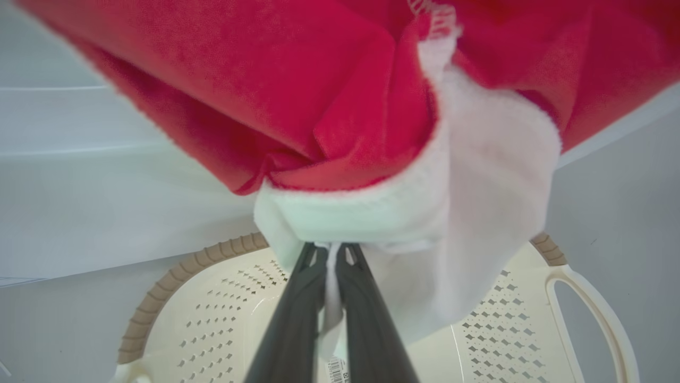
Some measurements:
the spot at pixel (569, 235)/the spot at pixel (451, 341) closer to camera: the spot at pixel (451, 341)
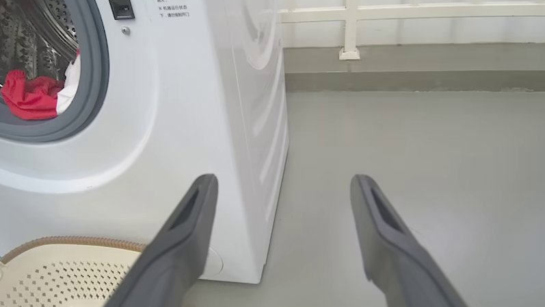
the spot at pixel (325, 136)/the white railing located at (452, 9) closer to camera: the spot at pixel (325, 136)
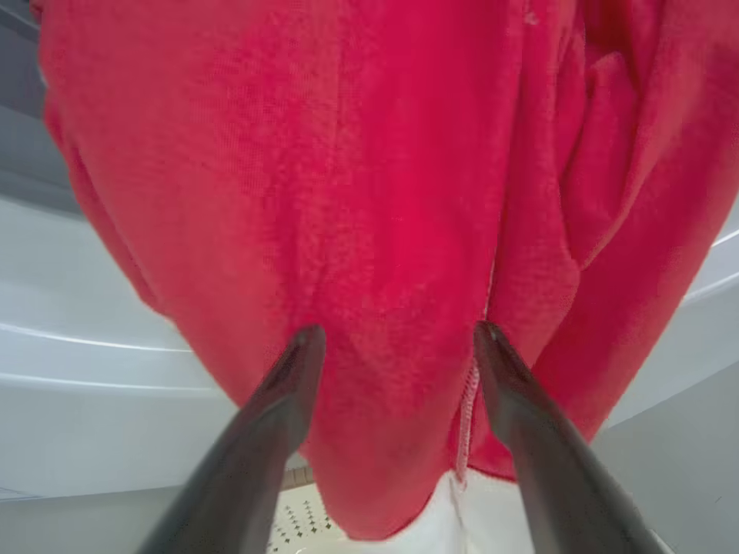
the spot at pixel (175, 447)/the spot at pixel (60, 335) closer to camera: the spot at pixel (60, 335)
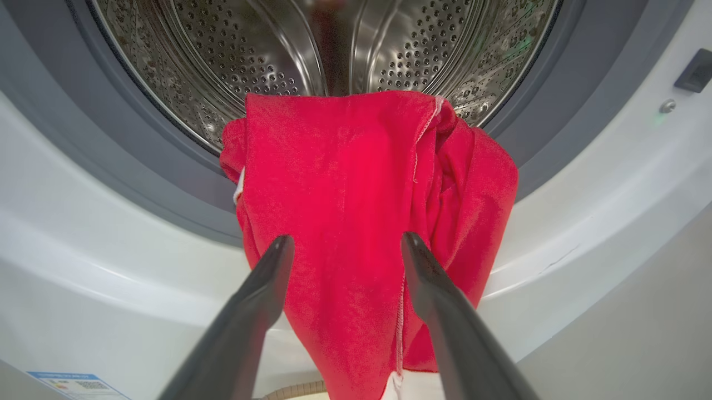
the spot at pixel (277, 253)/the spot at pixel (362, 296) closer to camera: the spot at pixel (277, 253)
